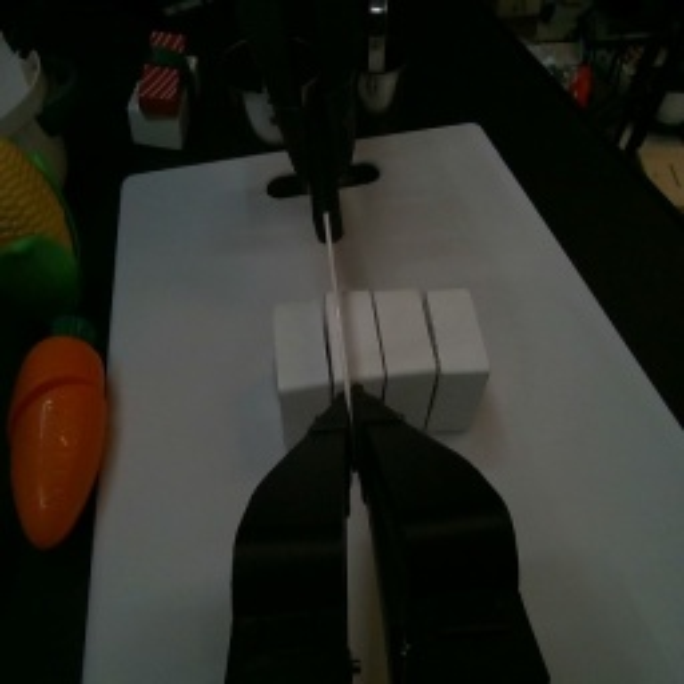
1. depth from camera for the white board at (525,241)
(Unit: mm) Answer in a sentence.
The scene depth at the white board at (525,241) is 271 mm.
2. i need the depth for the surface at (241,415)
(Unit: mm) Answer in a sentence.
By my estimate, the surface at (241,415) is 201 mm from the camera.
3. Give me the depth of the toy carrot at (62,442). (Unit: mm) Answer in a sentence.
The depth of the toy carrot at (62,442) is 166 mm.
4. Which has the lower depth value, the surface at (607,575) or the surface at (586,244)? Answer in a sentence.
Looking at the surface at (607,575) and the surface at (586,244), what sits nearer the lens is the surface at (607,575).
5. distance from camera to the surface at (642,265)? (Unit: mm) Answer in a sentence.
From the lens, the surface at (642,265) is about 267 mm away.
